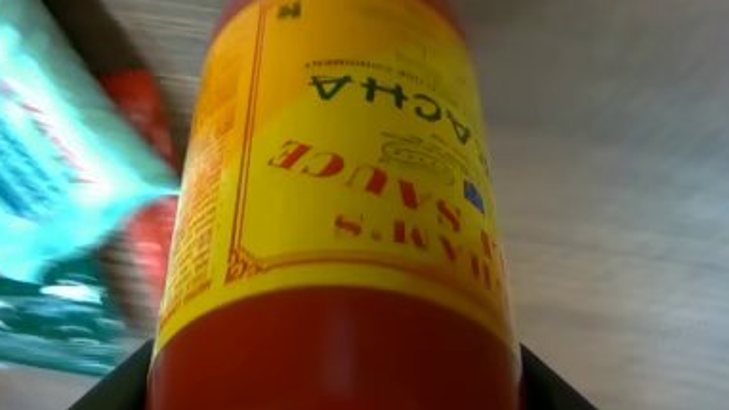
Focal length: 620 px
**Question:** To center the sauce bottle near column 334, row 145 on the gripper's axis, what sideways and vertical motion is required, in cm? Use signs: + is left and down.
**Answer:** +0.0, -3.7

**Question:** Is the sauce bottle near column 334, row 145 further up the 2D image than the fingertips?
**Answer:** yes

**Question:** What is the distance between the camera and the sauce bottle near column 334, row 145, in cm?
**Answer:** 8.1

